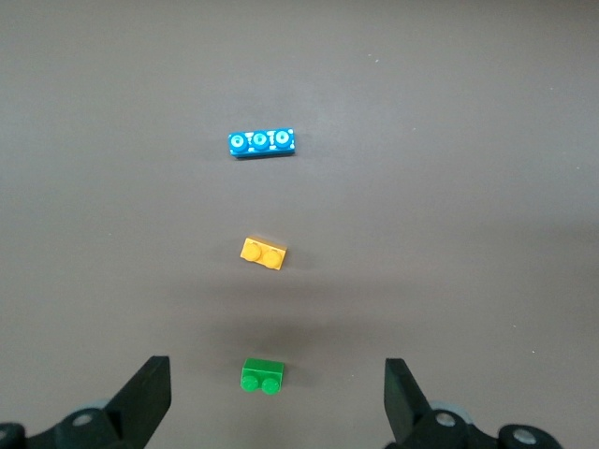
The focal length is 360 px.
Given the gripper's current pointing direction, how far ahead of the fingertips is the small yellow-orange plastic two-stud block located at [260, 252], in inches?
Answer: 14.6 in
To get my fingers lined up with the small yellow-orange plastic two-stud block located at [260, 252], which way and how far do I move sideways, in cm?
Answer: 5.2 cm left
